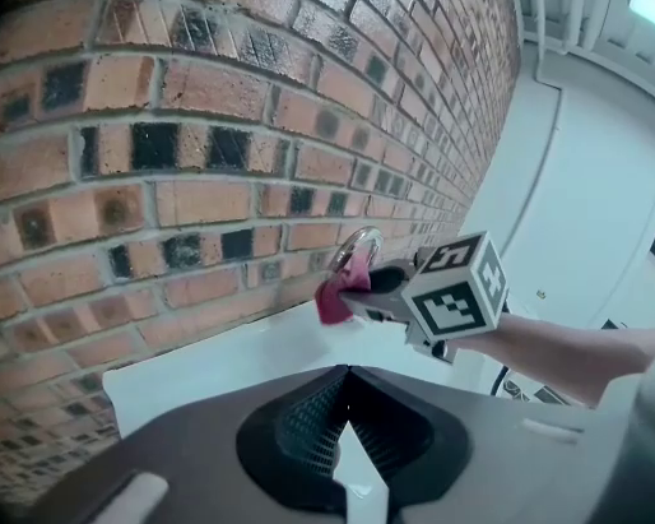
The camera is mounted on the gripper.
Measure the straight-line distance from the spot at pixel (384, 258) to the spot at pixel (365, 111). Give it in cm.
43.0
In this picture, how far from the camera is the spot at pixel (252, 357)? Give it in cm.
31.5
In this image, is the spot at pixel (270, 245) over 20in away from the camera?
no
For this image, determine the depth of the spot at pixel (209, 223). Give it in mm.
218
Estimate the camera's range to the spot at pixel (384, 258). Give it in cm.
60.6
